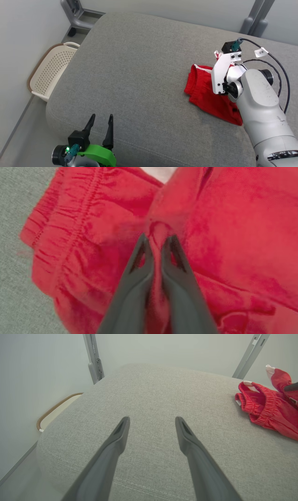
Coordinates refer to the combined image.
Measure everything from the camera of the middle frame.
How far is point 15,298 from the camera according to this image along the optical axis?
0.599 feet

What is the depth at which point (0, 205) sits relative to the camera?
0.18 m

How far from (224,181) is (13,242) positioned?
158 millimetres

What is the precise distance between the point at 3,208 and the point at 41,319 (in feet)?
0.29

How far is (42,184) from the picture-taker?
17.2 centimetres

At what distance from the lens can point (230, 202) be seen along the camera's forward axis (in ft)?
0.46

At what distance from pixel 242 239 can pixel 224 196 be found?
2.8 cm

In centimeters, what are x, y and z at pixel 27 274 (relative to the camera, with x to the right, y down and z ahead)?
(-9.2, 1.8, 17.9)

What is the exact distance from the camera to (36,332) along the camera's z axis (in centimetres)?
18.5

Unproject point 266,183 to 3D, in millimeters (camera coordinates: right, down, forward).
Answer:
(73, -41, 141)

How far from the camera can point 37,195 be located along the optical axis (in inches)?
6.81

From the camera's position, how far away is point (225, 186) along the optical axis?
14.0cm

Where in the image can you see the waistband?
(72,205)

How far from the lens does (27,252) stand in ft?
0.58

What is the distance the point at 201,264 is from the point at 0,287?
0.499 feet
